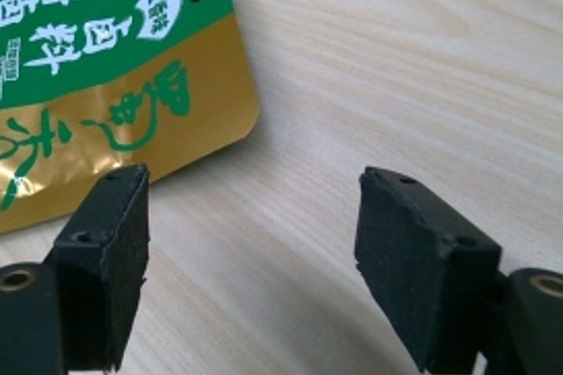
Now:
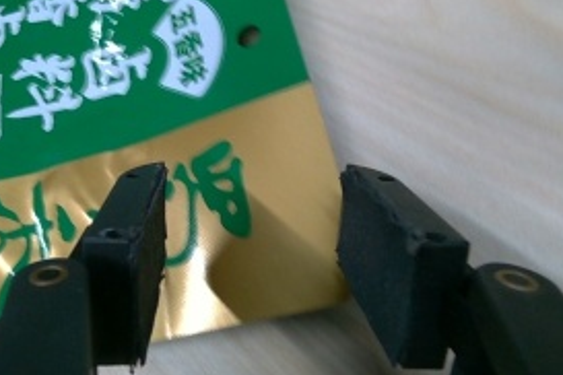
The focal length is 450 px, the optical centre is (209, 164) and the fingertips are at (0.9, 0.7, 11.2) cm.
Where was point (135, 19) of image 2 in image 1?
[122, 0]
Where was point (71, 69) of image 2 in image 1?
[74, 33]
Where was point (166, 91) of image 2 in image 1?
[140, 40]
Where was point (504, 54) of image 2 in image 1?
[378, 7]
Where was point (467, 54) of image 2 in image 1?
[353, 9]
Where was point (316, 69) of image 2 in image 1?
[249, 24]
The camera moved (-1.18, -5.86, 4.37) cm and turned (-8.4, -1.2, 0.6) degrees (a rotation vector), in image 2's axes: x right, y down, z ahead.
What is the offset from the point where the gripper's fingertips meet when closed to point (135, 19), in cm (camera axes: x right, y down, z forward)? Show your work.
Match in image 1: (122, 0)
Lens distortion: small
With the camera's turn undone = (122, 0) rotated by (8.4, 1.2, -0.6) degrees = (124, -78)
Shift in y = -78 - 19 = -97 px
Pixels from centre = -78 - 164 = -242 px
Depth = (focal length * move down - pixels from centre * move ahead) / shift = (450 * (-5.86) - (-242) * 4.37) / (-97) = (-2637 - (-1057.54)) / (-97) = -1579.46 / (-97) = 16.3 cm
Right of the camera = (x - centre x) * depth / focal length = (135 - 209) * 16.3 / 450 = -2.7 cm
Down from the camera = (y - centre y) * depth / focal length = (19 - 164) * 16.3 / 450 = -5.3 cm
From the fingertips = (right, down, depth) - fingertips = (-2.7, -5.3, 16.3) - (0.9, 0.7, 11.2) = (-3.6, -6.0, 5.1) cm
If I closed now, would that point be between the fingertips? no
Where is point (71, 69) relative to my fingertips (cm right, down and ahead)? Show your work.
Match in image 1: (74, 33)
Lens distortion: small
With the camera's turn undone = (74, 33) rotated by (8.4, 1.2, -0.6) degrees = (75, -40)
Shift in y = -40 - 69 = -109 px
Pixels from centre = -40 - 164 = -204 px
Depth = (focal length * move down - pixels from centre * move ahead) / shift = (450 * (-5.86) - (-204) * 4.37) / (-109) = (-2637 - (-891.48)) / (-109) = -1745.52 / (-109) = 16.0 cm
Right of the camera = (x - centre x) * depth / focal length = (71 - 209) * 16.0 / 450 = -4.9 cm
Down from the camera = (y - centre y) * depth / focal length = (69 - 164) * 16.0 / 450 = -3.4 cm
From the fingertips = (right, down, depth) - fingertips = (-4.9, -3.4, 16.0) - (0.9, 0.7, 11.2) = (-5.8, -4.1, 4.8) cm
If I closed now, would that point be between the fingertips? no
